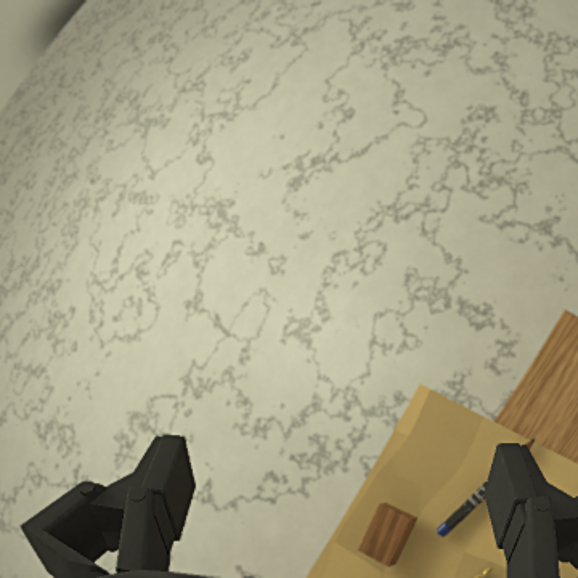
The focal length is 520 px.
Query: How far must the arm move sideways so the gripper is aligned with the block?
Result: Right 3.2 centimetres.
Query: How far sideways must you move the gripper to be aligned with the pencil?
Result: Right 9.0 centimetres.
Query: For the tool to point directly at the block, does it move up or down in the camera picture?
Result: Down.
